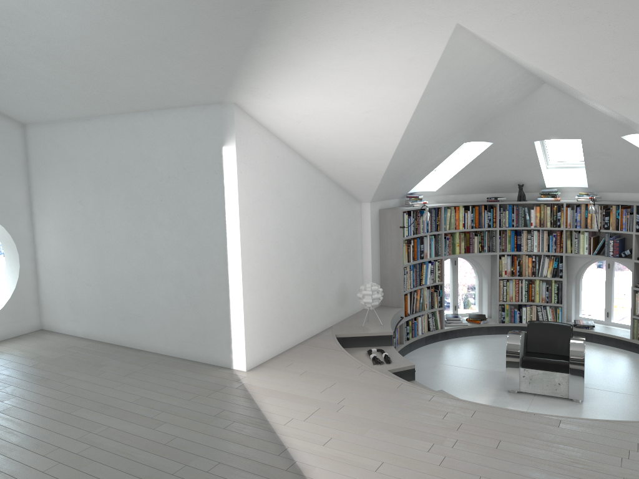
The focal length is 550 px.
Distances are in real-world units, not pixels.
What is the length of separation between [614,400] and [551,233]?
118 inches

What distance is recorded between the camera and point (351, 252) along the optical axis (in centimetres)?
730

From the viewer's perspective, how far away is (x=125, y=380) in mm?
5327

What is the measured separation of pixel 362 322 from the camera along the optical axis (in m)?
7.03

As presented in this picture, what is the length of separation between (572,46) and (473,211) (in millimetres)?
5035

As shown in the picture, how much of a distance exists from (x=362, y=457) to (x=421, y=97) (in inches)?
109

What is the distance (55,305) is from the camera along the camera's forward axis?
22.8 ft

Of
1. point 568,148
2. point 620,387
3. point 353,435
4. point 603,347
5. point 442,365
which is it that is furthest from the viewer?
point 568,148

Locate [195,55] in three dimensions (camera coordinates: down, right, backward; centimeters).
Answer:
(-135, -101, -447)

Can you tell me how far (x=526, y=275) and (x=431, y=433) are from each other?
197 inches

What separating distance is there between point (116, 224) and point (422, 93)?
373 cm

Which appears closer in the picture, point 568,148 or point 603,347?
point 603,347

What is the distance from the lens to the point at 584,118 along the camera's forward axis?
21.9 ft

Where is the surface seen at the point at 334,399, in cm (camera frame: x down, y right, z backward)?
(151, 13, -474)

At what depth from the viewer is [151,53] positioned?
180 inches

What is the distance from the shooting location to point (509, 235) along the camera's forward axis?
845cm

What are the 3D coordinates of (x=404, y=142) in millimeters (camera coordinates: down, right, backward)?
(-798, 838, -5484)

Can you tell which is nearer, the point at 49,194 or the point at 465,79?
the point at 465,79

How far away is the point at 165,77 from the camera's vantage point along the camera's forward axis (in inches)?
195

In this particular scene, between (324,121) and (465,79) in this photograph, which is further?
(324,121)

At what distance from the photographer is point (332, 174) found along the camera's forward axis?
6.64 metres

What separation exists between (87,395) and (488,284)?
6153 millimetres

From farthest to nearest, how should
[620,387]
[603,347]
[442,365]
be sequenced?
[603,347], [442,365], [620,387]
